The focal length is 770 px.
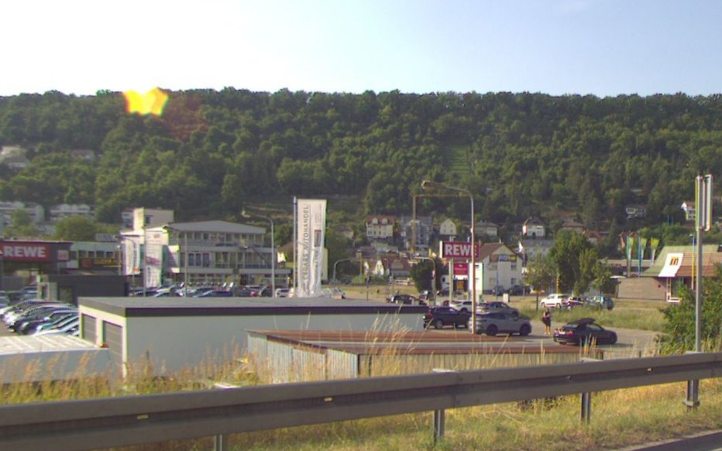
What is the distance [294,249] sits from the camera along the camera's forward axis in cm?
3303

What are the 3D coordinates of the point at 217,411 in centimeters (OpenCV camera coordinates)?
(-93, 119, 520)

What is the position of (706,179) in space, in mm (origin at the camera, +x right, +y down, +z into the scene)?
(4186, -560, 8907)

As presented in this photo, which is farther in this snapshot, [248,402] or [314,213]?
[314,213]

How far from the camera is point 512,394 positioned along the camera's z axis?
21.8 feet

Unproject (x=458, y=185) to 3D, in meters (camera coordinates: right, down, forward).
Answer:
(2.70, -1.05, 20.88)

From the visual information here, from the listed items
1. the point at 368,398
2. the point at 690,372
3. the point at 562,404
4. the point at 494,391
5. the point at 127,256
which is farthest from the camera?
the point at 127,256

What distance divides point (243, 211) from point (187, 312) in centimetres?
1363

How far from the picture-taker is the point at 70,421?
15.5 feet

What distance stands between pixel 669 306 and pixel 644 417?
10700 mm

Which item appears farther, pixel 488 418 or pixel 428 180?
pixel 428 180

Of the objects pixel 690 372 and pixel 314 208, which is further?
pixel 314 208

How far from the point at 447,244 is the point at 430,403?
7050 cm

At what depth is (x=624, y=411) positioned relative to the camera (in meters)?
8.26

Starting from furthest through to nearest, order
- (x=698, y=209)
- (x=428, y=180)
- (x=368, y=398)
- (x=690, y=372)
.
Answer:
(x=428, y=180) → (x=698, y=209) → (x=690, y=372) → (x=368, y=398)

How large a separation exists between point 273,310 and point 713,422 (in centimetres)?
1521

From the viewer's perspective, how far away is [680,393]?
34.5 feet

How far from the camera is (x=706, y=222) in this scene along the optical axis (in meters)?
8.85

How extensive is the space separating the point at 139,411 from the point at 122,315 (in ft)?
53.2

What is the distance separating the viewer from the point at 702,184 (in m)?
8.96

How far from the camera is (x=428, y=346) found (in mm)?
14530

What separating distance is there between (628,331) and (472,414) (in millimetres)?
47710

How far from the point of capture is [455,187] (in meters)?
20.9
